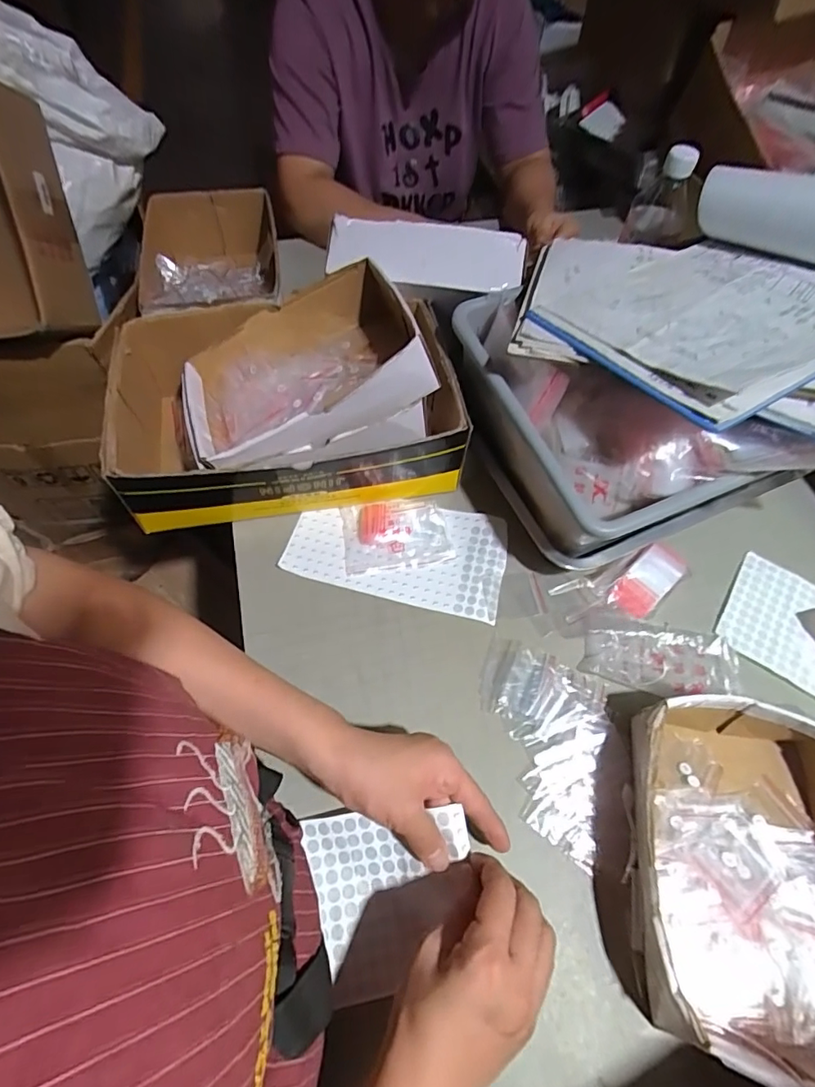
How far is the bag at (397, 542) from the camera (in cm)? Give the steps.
Endpoints: (344, 557), (453, 545)
Actual span ≈ 12.0 cm
Span in the image = √((453 - 344)² + (557 - 545)²) = 110 px
Focal length ≈ 510 px
Distance = focal length × actual span / span in the image = 510 × 12.0 / 110 = 55.6 cm
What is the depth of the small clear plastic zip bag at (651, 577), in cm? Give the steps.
Endpoints: (671, 552), (618, 613)
Actual span ≈ 8.5 cm
Span in the image = √((671 - 618)² + (613 - 552)²) = 81 px
Distance = focal length × actual span / span in the image = 510 × 8.5 / 81 = 53.5 cm
